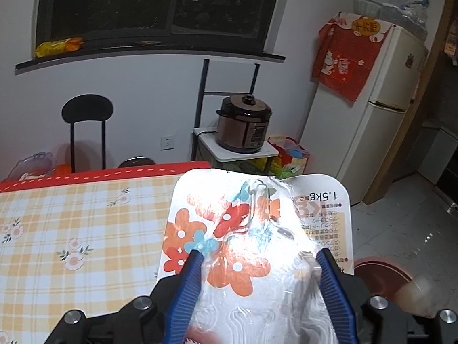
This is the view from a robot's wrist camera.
(1) Gust hitting the fridge at [346, 139] on its outward-facing side: would it move right or left in the photo?
Solution: left
(2) Is the claim 'the fridge at [346, 139] is not on the right side of the photo' correct?
Solution: no
